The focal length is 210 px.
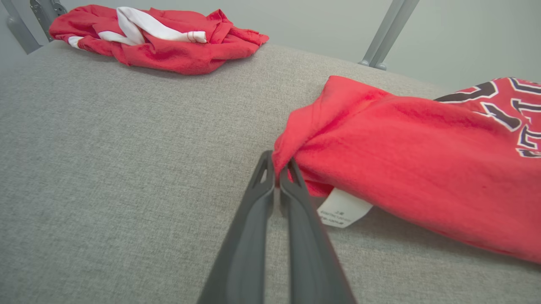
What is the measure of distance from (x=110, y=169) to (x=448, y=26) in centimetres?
77.2

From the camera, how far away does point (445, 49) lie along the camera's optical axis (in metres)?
0.567

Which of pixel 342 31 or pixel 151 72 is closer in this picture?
pixel 151 72

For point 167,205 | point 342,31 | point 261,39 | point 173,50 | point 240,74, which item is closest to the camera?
point 167,205

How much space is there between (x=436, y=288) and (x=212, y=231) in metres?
0.160

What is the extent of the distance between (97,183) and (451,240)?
0.897 feet

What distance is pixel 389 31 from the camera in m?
0.542

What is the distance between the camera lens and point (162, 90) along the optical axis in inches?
8.23

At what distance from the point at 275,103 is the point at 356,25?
46.9 cm

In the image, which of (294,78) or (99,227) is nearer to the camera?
(99,227)

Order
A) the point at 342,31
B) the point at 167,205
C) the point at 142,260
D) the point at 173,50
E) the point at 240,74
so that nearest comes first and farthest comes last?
the point at 142,260 → the point at 167,205 → the point at 173,50 → the point at 240,74 → the point at 342,31

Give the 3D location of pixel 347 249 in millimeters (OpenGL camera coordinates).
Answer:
(54, -74, -144)

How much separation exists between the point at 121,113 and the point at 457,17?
758 millimetres

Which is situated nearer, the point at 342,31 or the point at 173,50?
the point at 173,50

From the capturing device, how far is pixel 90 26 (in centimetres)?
23.4

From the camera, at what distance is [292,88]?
247mm

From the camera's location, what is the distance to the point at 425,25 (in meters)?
0.525

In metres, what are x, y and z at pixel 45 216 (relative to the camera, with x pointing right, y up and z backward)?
(-0.146, -0.047, -0.124)

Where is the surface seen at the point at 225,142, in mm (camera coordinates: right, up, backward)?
(-39, 2, -180)

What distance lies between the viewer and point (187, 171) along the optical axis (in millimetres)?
158

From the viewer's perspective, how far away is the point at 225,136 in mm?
185

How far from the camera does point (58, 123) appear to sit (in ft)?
0.549

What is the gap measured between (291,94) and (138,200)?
0.180m
